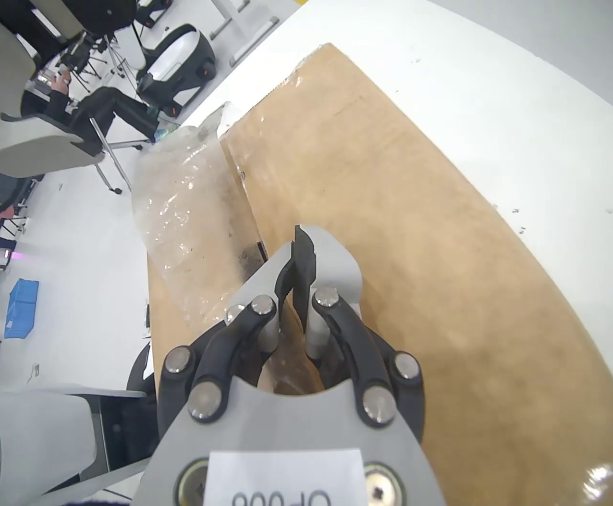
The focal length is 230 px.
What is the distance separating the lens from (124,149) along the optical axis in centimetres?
212.9

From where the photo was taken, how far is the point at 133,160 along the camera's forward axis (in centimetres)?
203.9

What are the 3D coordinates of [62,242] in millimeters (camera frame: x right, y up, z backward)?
(-2710, 112, -2280)

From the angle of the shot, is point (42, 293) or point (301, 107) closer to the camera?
point (301, 107)

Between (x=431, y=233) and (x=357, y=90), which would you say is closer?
(x=431, y=233)

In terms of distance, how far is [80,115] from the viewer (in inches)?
49.46

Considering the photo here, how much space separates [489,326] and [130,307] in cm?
188.0

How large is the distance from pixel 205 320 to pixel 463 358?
14.0 cm

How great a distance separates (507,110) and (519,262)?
27.0 cm

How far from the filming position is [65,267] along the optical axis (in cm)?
207.1

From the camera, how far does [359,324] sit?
0.08 m

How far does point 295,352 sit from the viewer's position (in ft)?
0.38

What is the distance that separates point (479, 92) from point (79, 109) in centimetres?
204.8

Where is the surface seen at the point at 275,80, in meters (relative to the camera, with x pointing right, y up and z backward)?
(-0.067, 0.353, -0.447)

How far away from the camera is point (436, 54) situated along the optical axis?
0.30 m

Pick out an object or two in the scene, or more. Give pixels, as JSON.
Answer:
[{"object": "tape", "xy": [182, 215]}]

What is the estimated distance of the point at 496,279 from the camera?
0.294 ft

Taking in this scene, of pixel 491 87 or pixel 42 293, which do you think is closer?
pixel 491 87
